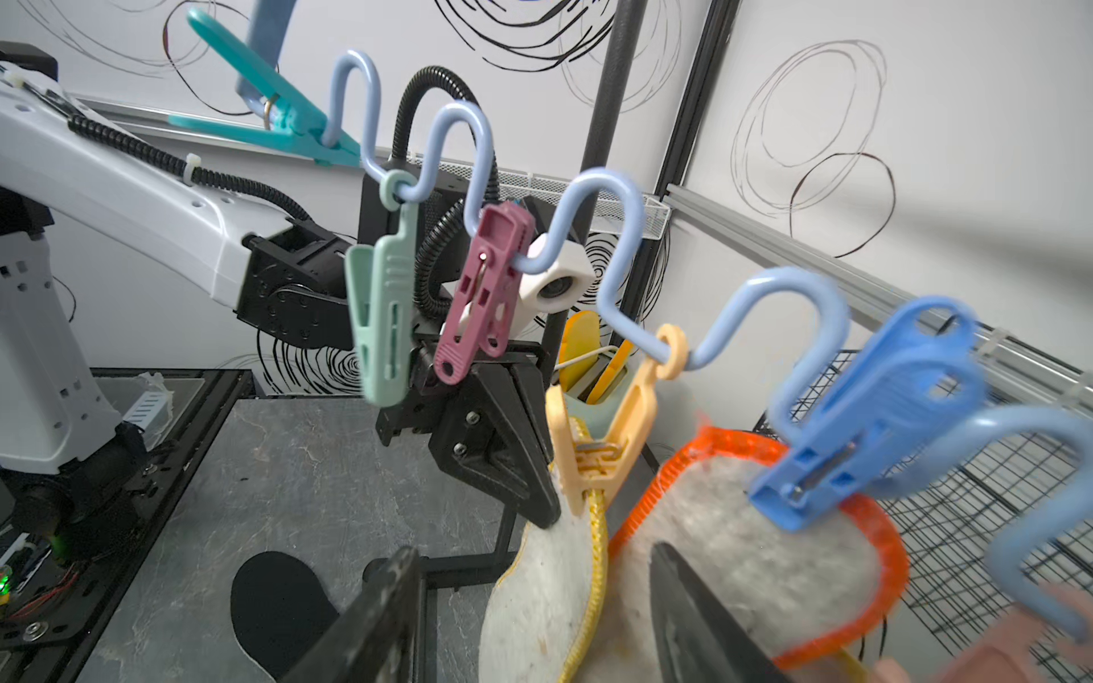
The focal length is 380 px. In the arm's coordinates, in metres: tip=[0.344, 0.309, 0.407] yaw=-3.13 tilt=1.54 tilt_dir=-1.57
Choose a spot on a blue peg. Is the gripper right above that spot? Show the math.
Blue peg: at (857, 425)
Spot straight below the gripper: below the picture
Offset right in the picture ≈ 0.057 m
Offset up in the picture ≈ 0.001 m
Picture right, in the arm's axes = (cos(yaw), sin(yaw)) = (cos(-3.13), sin(-3.13)) = (-1.000, -0.012)
Picture up, in the arm's axes = (-sin(yaw), cos(yaw)) = (0.012, -1.000)
Move = offset right × picture right + offset up × picture up = 0.057 × (-1.000, -0.012) + 0.001 × (0.012, -1.000) = (-0.057, -0.002) m
Goal = tip + move = (0.344, 0.309) + (-0.057, -0.002) = (0.287, 0.307) m
Length of the move = √((-0.057)² + (-0.002)²) = 0.057 m
Lined up (within 0.02 m)? 0.057 ≥ 0.02, so no
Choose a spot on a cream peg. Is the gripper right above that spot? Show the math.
Cream peg: at (603, 455)
Spot straight below the gripper: below the picture
Offset right in the picture ≈ 0.021 m
Offset up in the picture ≈ 0.033 m
Picture right, in the arm's axes = (cos(yaw), sin(yaw)) = (cos(-3.13), sin(-3.13)) = (-1.000, -0.012)
Picture up, in the arm's axes = (-sin(yaw), cos(yaw)) = (0.012, -1.000)
Move = offset right × picture right + offset up × picture up = 0.021 × (-1.000, -0.012) + 0.033 × (0.012, -1.000) = (-0.021, -0.033) m
Goal = tip + move = (0.344, 0.309) + (-0.021, -0.033) = (0.323, 0.276) m
Length of the move = √((-0.021)² + (-0.033)²) = 0.039 m
Lined up (within 0.02 m)? 0.039 ≥ 0.02, so no
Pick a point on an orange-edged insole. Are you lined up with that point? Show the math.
Orange-edged insole: at (769, 549)
Spot straight below the gripper: below the picture
Offset right in the picture ≈ 0.058 m
Offset up in the picture ≈ 0.002 m
Picture right, in the arm's axes = (cos(yaw), sin(yaw)) = (cos(-3.13), sin(-3.13)) = (-1.000, -0.012)
Picture up, in the arm's axes = (-sin(yaw), cos(yaw)) = (0.012, -1.000)
Move = offset right × picture right + offset up × picture up = 0.058 × (-1.000, -0.012) + 0.002 × (0.012, -1.000) = (-0.058, -0.003) m
Goal = tip + move = (0.344, 0.309) + (-0.058, -0.003) = (0.286, 0.306) m
Length of the move = √((-0.058)² + (-0.003)²) = 0.058 m
Lined up (within 0.02 m)? 0.058 ≥ 0.02, so no
